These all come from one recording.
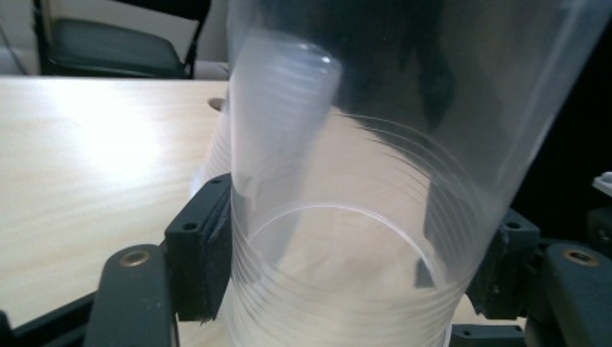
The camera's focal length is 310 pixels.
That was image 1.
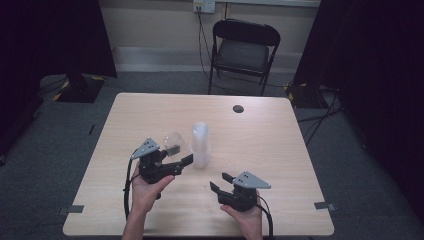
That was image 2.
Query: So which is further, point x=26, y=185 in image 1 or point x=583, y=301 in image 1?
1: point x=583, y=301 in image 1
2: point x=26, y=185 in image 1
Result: 2
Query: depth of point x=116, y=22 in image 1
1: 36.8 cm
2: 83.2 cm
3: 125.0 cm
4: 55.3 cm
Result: 3
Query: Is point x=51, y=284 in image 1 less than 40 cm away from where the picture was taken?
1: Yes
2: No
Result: 1
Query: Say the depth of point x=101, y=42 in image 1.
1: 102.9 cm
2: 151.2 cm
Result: 1
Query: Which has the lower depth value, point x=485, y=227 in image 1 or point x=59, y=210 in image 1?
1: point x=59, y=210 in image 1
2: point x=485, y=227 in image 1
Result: 2
